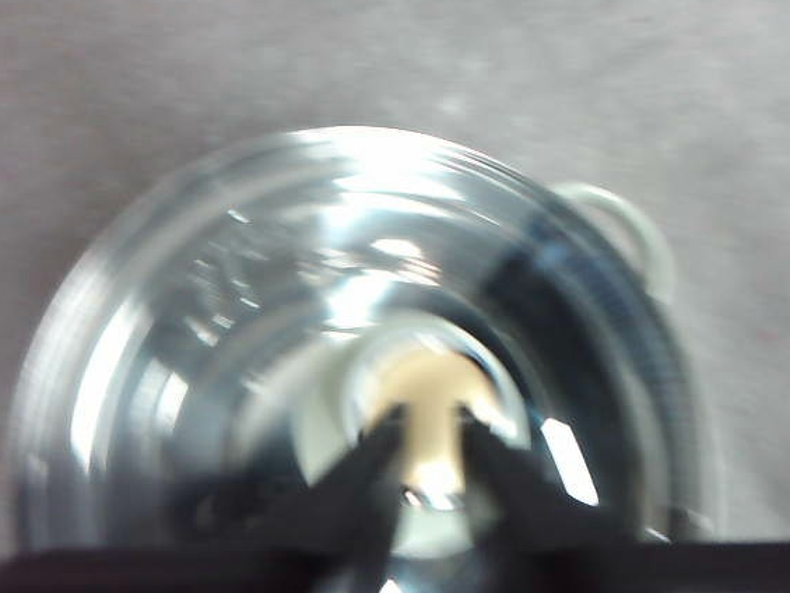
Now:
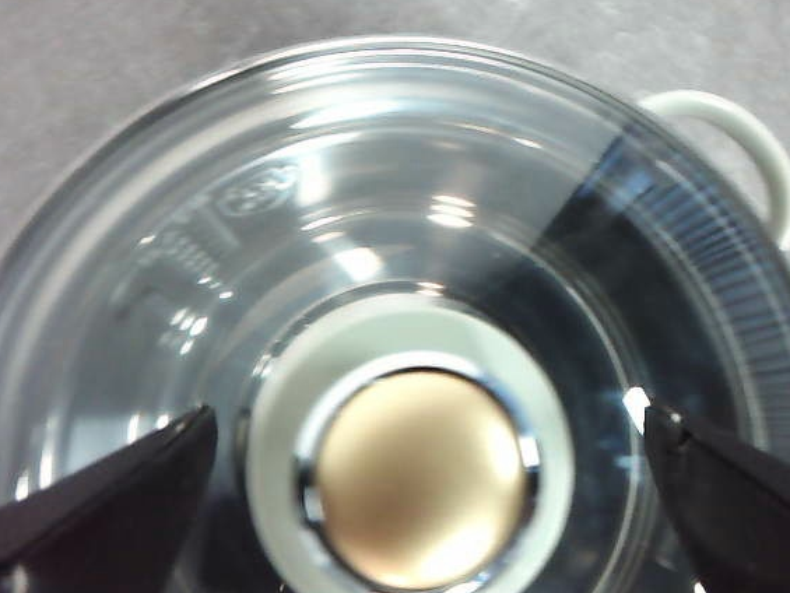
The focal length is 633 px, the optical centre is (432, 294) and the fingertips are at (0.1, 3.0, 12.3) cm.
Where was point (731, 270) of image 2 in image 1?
[620, 315]
